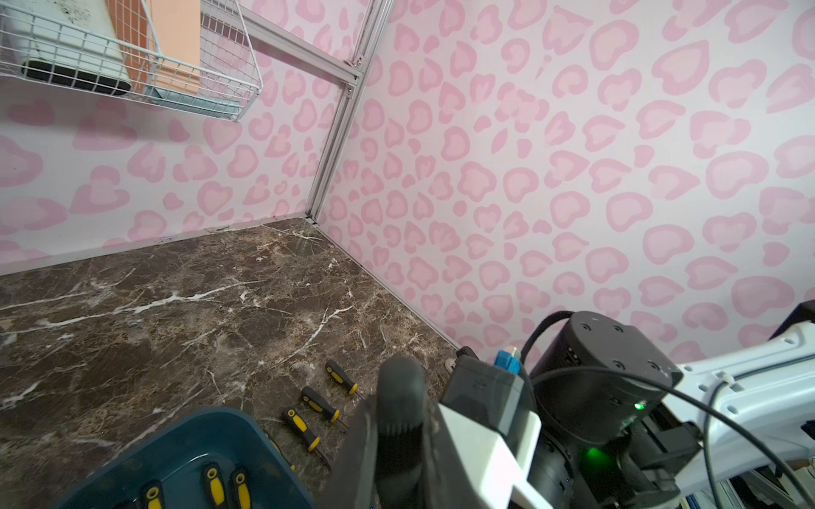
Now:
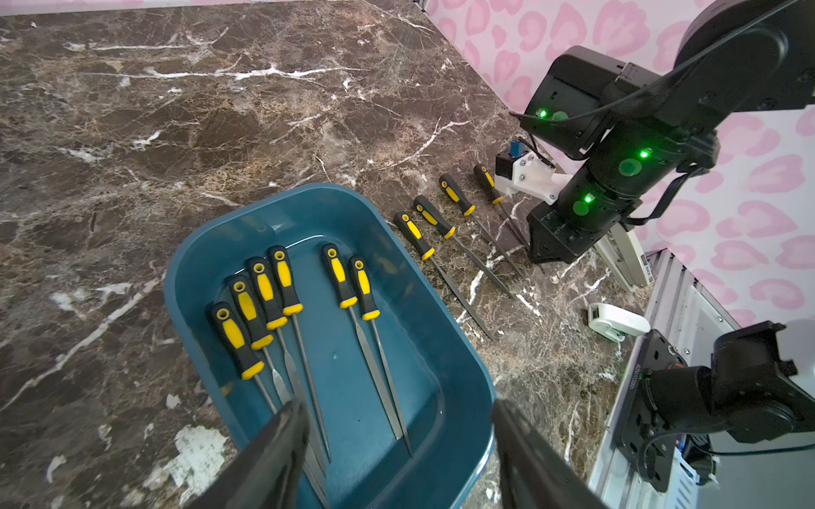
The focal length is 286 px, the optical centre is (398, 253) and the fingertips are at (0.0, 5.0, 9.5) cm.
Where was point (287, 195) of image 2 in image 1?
[168, 429]
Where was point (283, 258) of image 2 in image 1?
[156, 495]
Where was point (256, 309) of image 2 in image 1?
out of view
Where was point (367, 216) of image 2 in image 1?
[249, 432]
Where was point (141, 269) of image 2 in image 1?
out of view
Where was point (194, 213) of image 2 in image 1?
[58, 467]
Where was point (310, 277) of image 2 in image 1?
[186, 504]
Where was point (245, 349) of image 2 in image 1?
out of view
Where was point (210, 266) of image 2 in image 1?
out of view
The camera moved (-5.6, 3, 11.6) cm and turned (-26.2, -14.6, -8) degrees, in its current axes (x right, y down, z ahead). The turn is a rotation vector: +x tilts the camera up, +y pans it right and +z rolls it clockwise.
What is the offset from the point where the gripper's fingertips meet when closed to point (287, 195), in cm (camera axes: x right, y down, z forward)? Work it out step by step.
In image 1: (168, 429)
Lens distortion: small, but non-square pixels can throw off triangulation
Estimated depth: about 23.2 cm
Right of the camera: about -9.0 cm
Down from the camera: about -4.4 cm
From the fingertips = (right, down, depth) - fingertips = (-9.0, -4.4, 23.2) - (0.0, 5.0, 9.5) = (-9.0, -9.4, 13.7) cm
Between the fingers? no
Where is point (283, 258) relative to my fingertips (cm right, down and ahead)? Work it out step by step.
In image 1: (156, 495)
Lens distortion: small, but non-square pixels can throw off triangulation
Estimated depth: about 25.9 cm
Right of the camera = (x - centre x) * depth / focal length = (283 - 398) * 25.9 / 286 = -10.4 cm
Down from the camera = (y - centre y) * depth / focal length = (258 - 253) * 25.9 / 286 = 0.5 cm
From the fingertips = (right, down, depth) - fingertips = (-10.4, 0.5, 25.9) - (0.0, 5.0, 9.5) = (-10.4, -4.5, 16.4) cm
Between the fingers? no
